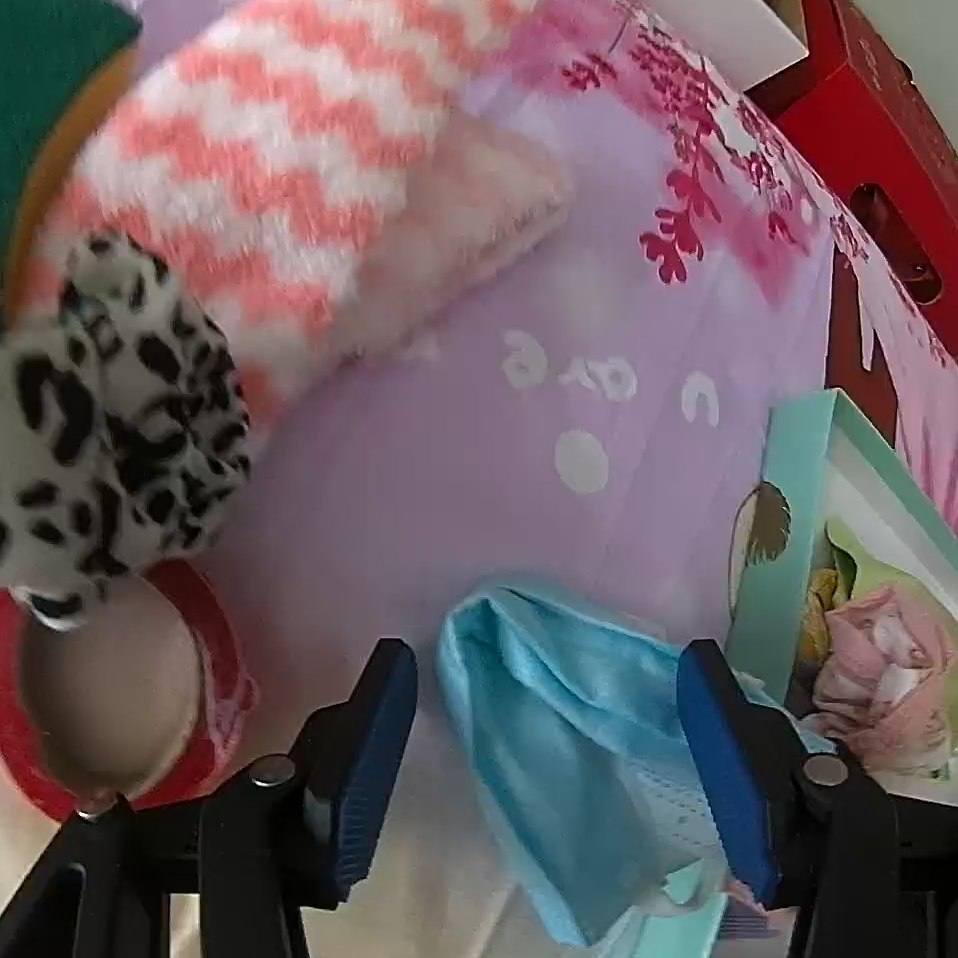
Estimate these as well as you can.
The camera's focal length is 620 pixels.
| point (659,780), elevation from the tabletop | 3.8 centimeters |
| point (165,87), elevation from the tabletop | 3.3 centimeters |
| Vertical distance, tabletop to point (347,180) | 3.5 centimeters |
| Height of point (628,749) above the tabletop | 3.8 centimeters |
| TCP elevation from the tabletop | 1.9 centimeters |
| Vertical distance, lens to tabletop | 12.7 centimeters |
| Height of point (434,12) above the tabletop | 4.8 centimeters |
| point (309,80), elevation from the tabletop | 3.9 centimeters |
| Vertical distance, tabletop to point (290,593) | 0.0 centimeters |
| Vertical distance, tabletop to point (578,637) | 2.6 centimeters |
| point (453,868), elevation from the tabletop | 0.0 centimeters |
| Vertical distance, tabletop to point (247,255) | 2.6 centimeters |
